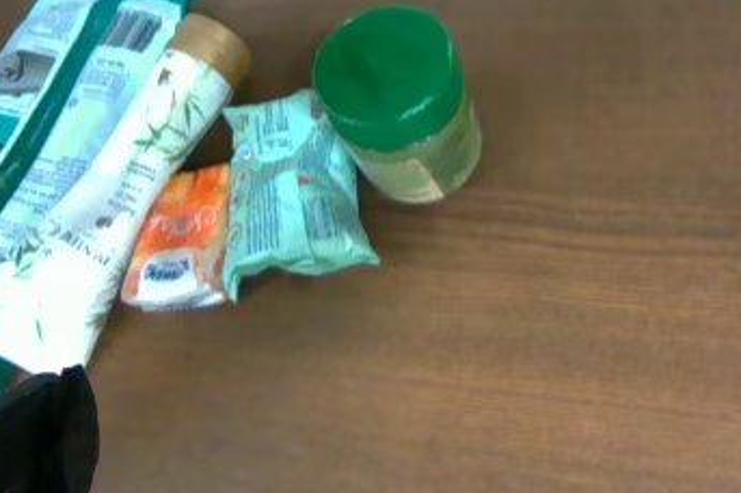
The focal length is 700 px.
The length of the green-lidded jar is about 99 mm.
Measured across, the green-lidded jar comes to 59 mm.
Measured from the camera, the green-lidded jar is 315 mm away.
